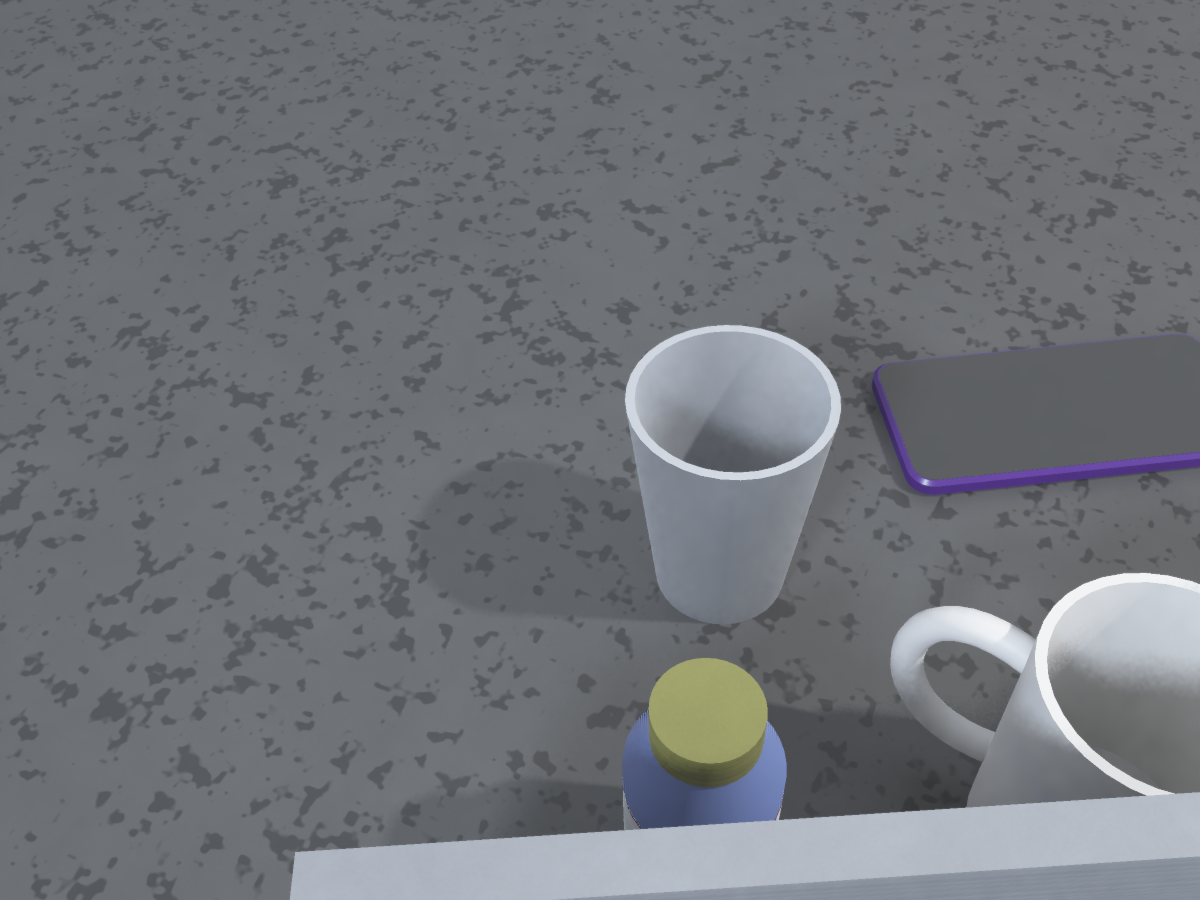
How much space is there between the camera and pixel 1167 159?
0.611 meters

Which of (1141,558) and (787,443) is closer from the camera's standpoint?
(787,443)

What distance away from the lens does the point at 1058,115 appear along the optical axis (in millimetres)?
639

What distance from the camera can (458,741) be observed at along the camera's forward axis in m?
0.408

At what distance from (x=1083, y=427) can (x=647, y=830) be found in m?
0.301

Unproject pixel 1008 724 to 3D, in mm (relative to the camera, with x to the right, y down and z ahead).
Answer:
(114, 76, 339)

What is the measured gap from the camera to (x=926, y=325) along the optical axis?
0.536 metres

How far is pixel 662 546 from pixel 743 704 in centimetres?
11.0

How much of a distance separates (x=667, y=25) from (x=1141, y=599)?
0.486m

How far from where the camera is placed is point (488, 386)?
1.702 ft

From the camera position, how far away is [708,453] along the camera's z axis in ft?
1.440

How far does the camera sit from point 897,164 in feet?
2.017

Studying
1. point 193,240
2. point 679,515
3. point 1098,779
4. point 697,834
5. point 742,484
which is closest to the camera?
point 697,834

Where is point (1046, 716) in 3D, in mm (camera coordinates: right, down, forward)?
(113, 67, 308)

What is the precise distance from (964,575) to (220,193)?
407 millimetres

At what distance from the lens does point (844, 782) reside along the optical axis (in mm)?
394

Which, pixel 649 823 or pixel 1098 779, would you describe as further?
pixel 649 823
